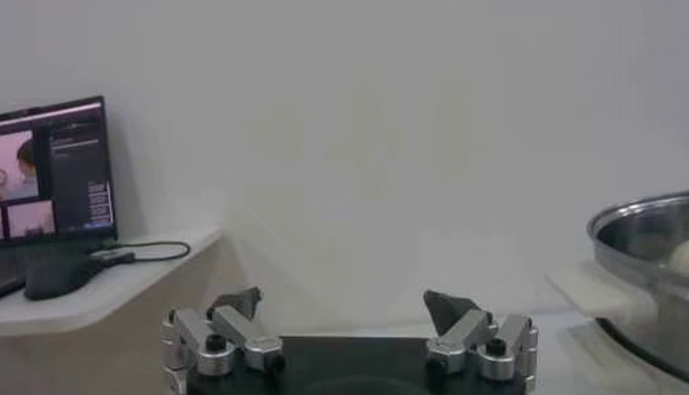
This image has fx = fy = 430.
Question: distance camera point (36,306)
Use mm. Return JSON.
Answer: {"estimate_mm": 448}

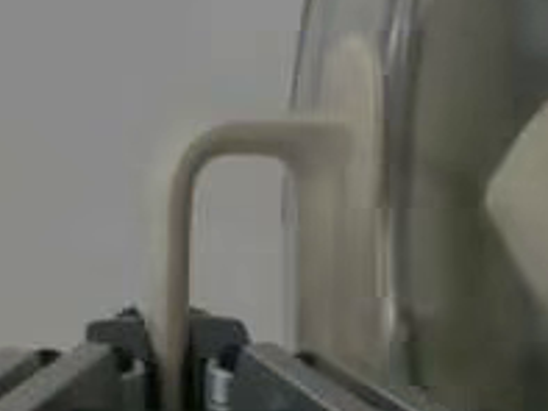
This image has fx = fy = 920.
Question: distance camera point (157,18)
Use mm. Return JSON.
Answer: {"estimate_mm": 539}

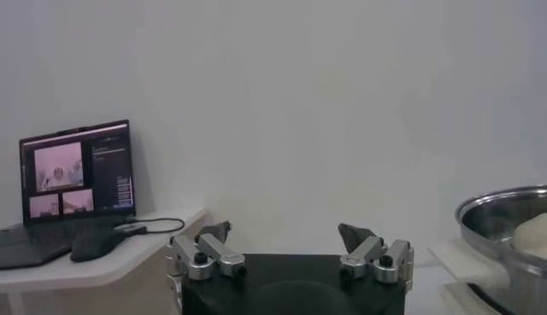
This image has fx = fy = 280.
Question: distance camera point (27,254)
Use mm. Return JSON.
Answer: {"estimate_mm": 518}

